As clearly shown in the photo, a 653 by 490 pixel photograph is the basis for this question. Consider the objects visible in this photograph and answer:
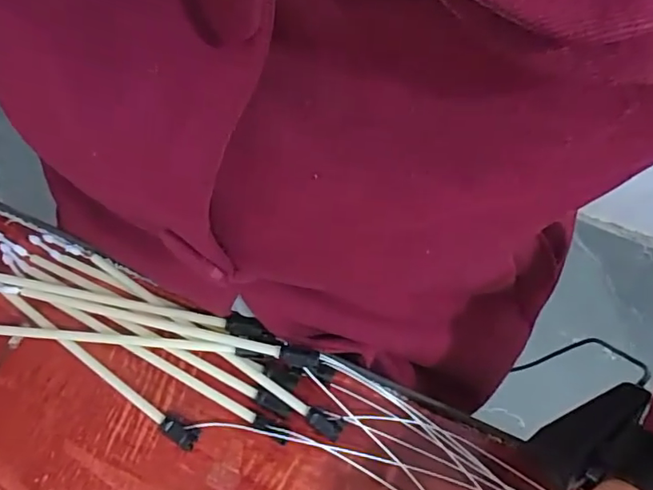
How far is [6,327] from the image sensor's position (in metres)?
0.331

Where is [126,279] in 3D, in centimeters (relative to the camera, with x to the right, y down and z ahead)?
(-13.6, 2.4, 34.9)

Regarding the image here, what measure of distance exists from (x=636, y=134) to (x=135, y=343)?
0.291 meters

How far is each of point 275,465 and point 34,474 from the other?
141 mm

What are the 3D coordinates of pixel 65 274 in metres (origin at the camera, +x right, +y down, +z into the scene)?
(-0.179, 0.020, 0.350)

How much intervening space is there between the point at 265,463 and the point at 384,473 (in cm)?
7.1

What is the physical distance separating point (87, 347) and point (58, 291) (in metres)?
0.045

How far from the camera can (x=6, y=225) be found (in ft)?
1.198

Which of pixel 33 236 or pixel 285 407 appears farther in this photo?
pixel 33 236

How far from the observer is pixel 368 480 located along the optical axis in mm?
309

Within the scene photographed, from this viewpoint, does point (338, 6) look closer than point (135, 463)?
Yes

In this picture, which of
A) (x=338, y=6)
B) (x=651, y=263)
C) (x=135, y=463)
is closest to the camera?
(x=338, y=6)

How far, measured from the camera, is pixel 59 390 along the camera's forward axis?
0.319 meters

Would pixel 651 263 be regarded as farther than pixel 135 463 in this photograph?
Yes

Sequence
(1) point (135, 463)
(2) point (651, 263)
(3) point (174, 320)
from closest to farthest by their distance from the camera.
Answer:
(1) point (135, 463)
(3) point (174, 320)
(2) point (651, 263)

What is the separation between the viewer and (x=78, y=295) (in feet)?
1.125

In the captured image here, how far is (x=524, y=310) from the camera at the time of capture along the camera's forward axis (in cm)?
41.8

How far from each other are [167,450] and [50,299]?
0.415 feet

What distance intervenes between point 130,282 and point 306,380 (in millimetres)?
135

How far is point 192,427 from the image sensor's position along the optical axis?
1.013 ft

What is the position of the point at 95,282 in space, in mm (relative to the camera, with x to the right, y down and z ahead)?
(-157, 25, 349)

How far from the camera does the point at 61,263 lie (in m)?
0.353

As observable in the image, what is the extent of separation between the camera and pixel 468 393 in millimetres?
386
